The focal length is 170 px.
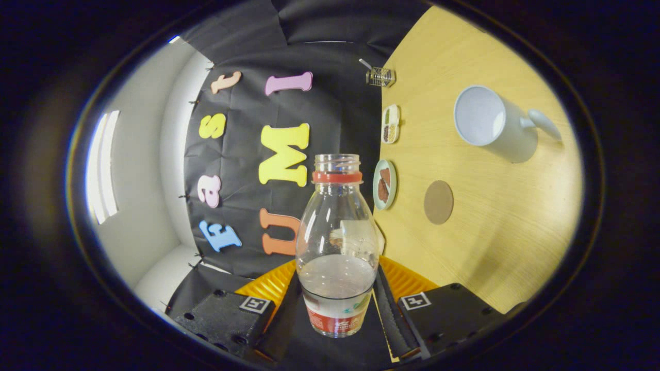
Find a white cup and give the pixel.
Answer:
(487, 123)

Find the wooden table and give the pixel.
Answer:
(495, 232)

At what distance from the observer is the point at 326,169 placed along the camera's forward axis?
0.327ft

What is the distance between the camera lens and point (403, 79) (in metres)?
0.43

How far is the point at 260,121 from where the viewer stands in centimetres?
79.6

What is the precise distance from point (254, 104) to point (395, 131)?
799 millimetres

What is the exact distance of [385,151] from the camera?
0.67m

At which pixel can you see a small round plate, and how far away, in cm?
(384,184), 57.9 cm

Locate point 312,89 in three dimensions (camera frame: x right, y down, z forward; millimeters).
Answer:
(-117, -619, 733)

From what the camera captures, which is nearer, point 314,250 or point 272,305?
point 272,305

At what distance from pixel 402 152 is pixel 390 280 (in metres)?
0.51

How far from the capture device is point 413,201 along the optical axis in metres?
0.44

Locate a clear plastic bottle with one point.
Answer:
[337,221]

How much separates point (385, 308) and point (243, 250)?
1163 mm

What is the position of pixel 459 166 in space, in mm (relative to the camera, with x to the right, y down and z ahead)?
(239, -57, 254)

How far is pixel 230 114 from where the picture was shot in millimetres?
797

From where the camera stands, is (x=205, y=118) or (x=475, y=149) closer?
(x=475, y=149)

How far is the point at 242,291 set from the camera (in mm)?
78

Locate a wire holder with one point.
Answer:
(380, 77)

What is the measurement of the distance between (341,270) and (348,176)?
0.220ft

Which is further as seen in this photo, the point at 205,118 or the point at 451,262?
the point at 205,118

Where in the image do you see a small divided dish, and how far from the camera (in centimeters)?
(390, 123), 55.1 centimeters

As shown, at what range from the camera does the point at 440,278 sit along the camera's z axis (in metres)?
0.26
